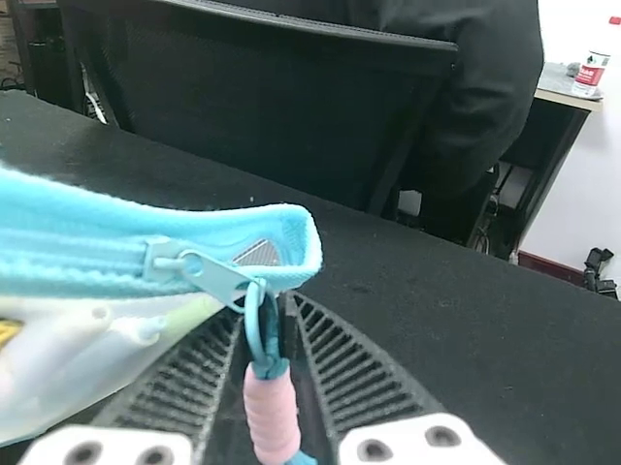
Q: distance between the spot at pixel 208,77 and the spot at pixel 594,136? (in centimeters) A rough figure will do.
about 112 cm
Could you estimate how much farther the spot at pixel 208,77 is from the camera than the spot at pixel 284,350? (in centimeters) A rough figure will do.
about 37 cm
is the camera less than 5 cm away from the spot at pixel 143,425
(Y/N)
N
